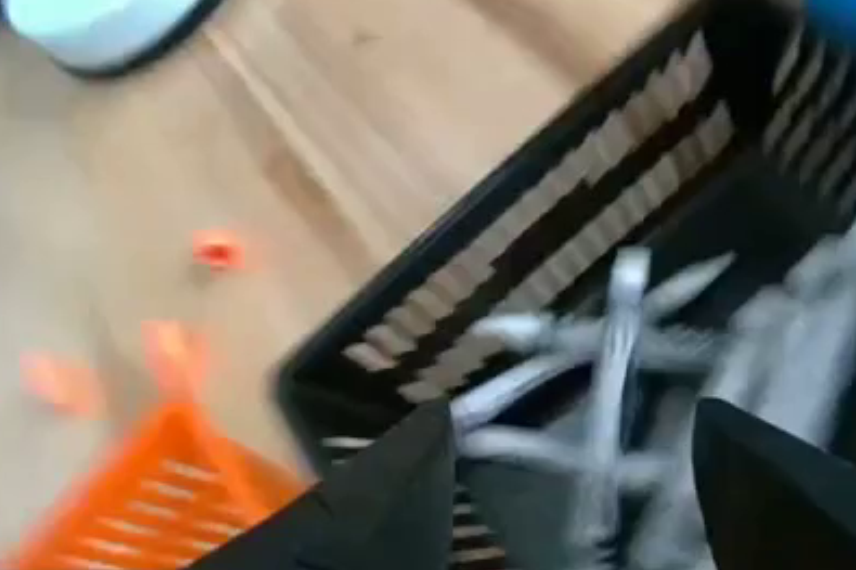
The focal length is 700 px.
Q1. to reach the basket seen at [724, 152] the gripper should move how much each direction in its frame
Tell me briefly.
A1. Move 4.7 cm right, 2.6 cm up and 10.6 cm forward.

